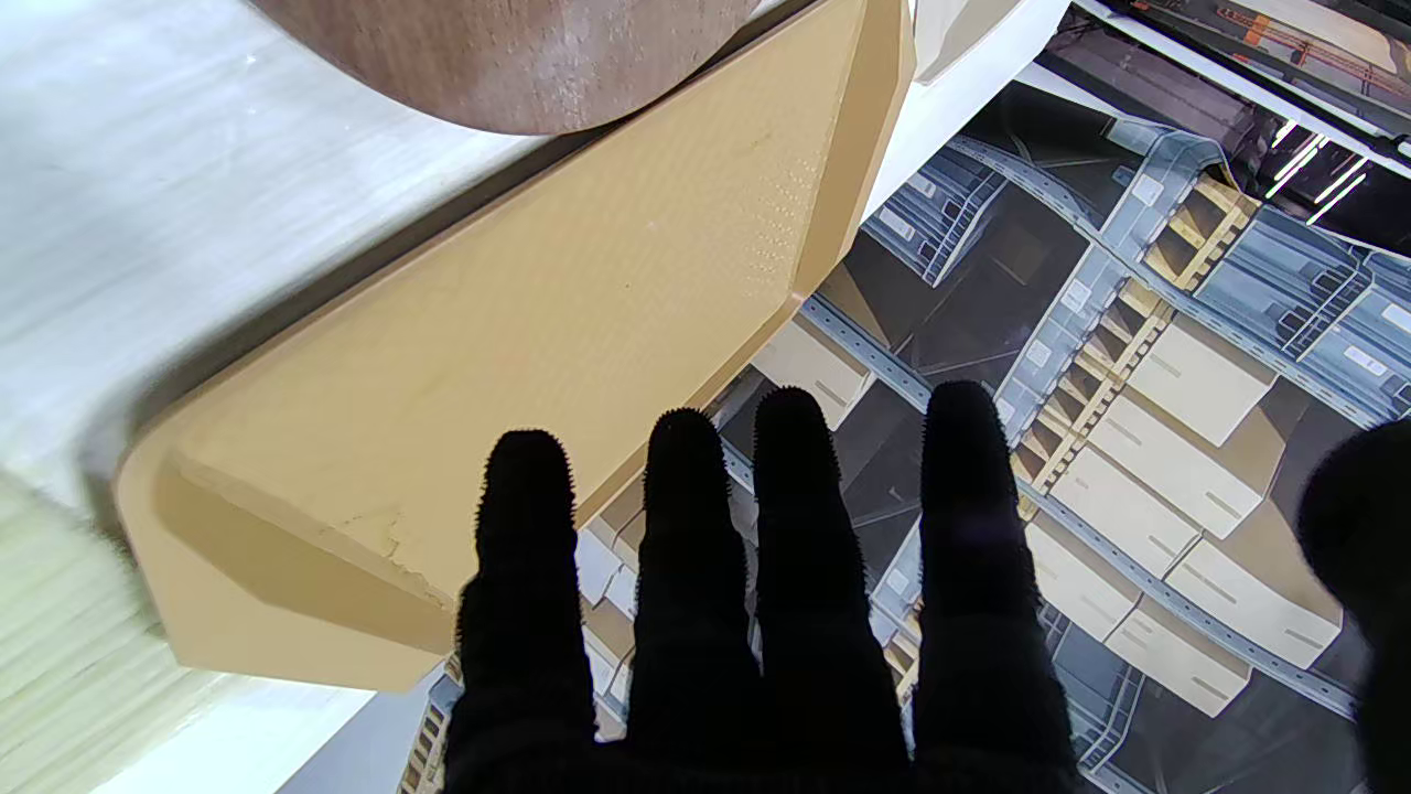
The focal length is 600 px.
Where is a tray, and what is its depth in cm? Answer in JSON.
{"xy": [495, 363], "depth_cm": 23.9}
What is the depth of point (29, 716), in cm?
15.4
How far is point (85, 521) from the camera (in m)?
0.143
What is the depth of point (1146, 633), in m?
0.592
